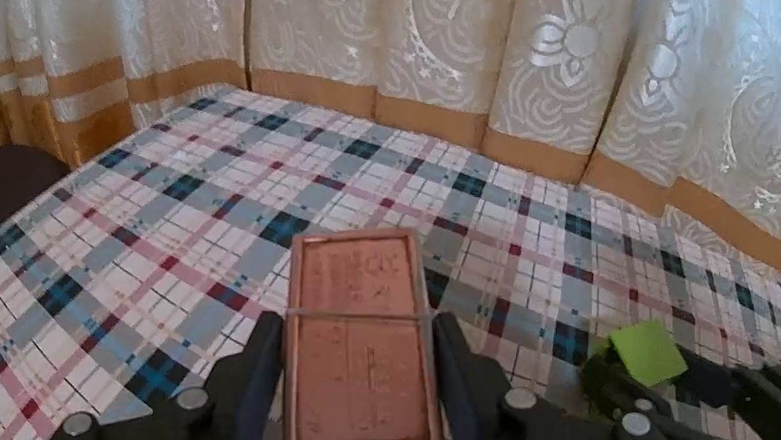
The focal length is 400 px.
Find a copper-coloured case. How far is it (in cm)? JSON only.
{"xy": [359, 378], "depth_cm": 10.0}
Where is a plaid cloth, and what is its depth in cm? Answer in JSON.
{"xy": [107, 298], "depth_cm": 17.9}
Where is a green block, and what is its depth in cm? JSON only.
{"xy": [646, 348], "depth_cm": 13.1}
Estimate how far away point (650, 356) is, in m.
0.127
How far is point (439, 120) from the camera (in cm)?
31.9
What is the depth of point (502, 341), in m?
0.183
